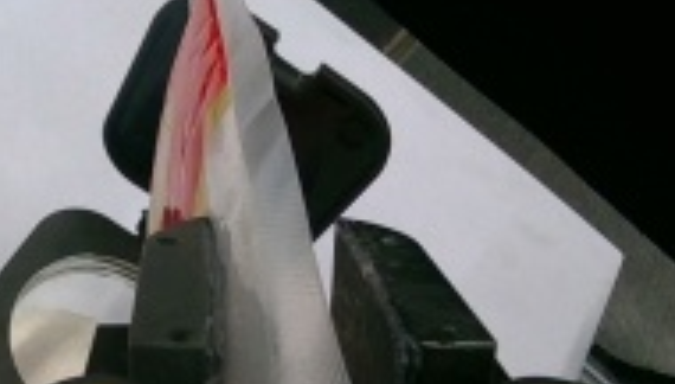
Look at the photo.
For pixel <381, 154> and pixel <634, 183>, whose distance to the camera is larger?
Pixel <634, 183>.

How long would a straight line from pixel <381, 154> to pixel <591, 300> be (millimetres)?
293 millimeters.

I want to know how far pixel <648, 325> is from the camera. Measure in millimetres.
1557 millimeters.

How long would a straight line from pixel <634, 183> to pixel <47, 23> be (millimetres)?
950 millimeters.

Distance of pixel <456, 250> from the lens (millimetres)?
430 millimeters.

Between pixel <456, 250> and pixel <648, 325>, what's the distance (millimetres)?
1258 millimeters.

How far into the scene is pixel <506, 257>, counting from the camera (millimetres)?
447 millimeters.

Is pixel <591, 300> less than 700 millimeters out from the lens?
Yep.

